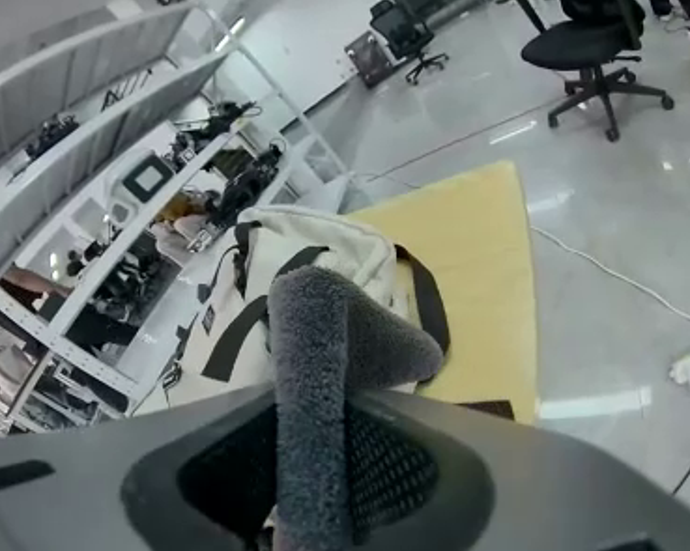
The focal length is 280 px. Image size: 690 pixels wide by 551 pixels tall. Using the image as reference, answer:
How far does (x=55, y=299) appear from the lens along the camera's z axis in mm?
712

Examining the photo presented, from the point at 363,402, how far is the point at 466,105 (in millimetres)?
2707

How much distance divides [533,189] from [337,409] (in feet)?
4.912

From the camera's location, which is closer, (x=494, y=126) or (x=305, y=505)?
(x=305, y=505)

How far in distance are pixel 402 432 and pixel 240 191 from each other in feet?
5.274

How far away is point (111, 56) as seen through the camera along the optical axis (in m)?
1.025

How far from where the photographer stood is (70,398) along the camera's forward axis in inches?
81.20

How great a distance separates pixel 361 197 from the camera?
2146 mm

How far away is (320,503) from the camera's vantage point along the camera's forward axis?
0.262ft

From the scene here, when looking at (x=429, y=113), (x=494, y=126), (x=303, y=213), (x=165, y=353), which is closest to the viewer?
(x=303, y=213)

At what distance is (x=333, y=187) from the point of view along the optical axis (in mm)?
2248

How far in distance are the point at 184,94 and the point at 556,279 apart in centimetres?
227.3

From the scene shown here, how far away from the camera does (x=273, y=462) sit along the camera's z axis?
8.7 cm

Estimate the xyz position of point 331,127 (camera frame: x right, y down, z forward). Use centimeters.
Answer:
(-16.2, -213.7, 375.6)

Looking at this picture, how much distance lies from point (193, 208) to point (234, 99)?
3.643 ft

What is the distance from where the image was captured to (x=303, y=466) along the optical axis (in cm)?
8.3

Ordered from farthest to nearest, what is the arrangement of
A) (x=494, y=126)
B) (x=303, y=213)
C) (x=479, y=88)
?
(x=479, y=88) → (x=494, y=126) → (x=303, y=213)

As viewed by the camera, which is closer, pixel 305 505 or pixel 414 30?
pixel 305 505

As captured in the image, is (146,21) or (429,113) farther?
(429,113)

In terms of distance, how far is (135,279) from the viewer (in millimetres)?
3466

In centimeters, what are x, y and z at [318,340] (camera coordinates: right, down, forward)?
(-0.8, 2.1, 9.1)

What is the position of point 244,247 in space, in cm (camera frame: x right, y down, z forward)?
(-13.2, -3.6, 35.3)

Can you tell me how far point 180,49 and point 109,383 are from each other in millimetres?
2409
